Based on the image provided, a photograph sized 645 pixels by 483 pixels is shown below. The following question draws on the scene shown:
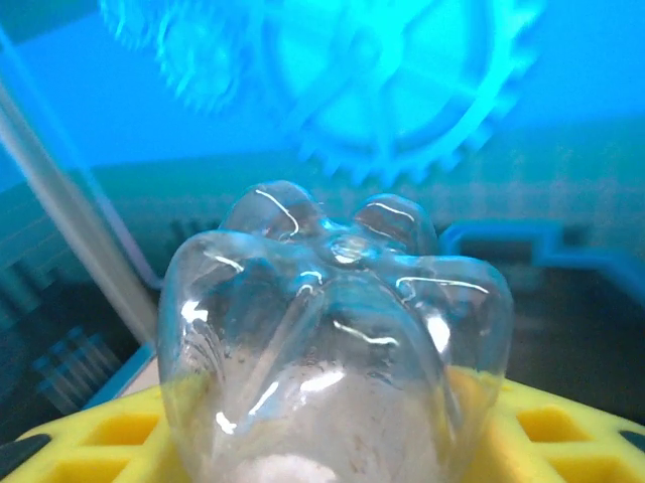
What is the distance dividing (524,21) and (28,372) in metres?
0.874

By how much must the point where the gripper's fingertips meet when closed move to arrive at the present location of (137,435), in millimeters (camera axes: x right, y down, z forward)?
(-31, -4, -31)

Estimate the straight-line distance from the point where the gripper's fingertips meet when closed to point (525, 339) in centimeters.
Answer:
48.0

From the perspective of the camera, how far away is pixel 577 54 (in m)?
0.313

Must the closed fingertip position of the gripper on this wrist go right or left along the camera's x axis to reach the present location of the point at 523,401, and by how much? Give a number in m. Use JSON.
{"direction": "right", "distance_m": 0.036}

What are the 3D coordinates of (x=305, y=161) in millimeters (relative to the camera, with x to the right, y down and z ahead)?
(-22, -103, 481)

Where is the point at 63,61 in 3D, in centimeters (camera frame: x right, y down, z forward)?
(-36.9, -26.1, 55.4)

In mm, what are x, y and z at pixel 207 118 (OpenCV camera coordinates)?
(-150, -164, 506)

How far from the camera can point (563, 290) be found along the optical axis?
17.04 inches

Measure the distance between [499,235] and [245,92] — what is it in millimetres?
332

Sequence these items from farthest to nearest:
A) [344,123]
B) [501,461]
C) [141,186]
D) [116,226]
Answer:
[116,226], [141,186], [344,123], [501,461]

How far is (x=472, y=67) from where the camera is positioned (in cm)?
35.0

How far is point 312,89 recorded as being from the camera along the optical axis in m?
0.424

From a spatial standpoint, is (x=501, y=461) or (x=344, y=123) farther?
(x=344, y=123)

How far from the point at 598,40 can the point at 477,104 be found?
9.8 cm

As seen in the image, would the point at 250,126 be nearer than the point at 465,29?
No

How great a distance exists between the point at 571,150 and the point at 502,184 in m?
0.067

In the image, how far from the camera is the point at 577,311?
44.1 cm

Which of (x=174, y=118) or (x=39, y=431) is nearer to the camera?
(x=39, y=431)

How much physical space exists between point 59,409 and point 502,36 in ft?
2.958

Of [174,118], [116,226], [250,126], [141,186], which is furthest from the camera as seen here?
[116,226]

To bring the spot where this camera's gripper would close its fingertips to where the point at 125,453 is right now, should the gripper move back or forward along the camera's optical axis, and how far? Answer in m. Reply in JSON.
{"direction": "back", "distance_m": 0.035}

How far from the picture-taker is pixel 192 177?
579mm

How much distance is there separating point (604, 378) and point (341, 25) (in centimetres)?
50.6

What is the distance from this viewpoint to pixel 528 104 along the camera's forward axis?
1.139ft

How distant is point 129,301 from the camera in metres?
0.833

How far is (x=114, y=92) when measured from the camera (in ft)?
1.798
